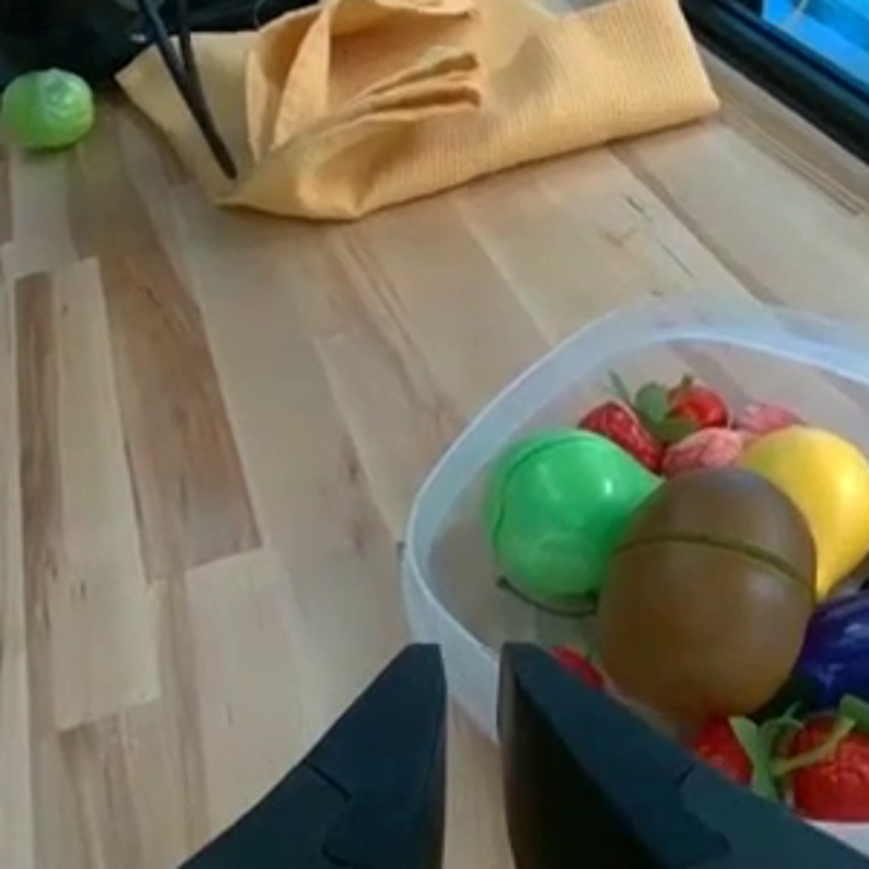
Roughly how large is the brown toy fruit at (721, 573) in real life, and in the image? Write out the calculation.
Actual size ≈ 6.2 cm
Edges: (655, 708), (767, 483)
Apparent size = √((767 − 655)² + (708 − 483)²) = 251 px
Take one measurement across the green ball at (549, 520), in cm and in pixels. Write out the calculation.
Actual size ≈ 5.0 cm
Edges: (513, 583), (599, 436)
Apparent size = √((599 − 513)² + (583 − 436)²) = 170 px
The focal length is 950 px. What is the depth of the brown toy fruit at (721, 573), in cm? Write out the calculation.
Depth = focal length × actual size / apparent size = 950 × 6.2 / 251 = 23.5 cm
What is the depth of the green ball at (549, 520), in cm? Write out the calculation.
Depth = focal length × actual size / apparent size = 950 × 5.0 / 170 = 27.9 cm
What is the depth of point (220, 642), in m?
0.32
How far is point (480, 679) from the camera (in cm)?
27.4
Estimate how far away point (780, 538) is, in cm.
22.6
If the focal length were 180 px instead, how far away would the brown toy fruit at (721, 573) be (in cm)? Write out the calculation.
Depth = focal length × actual size / apparent size = 180 × 6.2 / 251 = 4.4 cm
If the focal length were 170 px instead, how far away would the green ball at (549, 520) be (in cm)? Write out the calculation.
Depth = focal length × actual size / apparent size = 170 × 5.0 / 170 = 5.0 cm
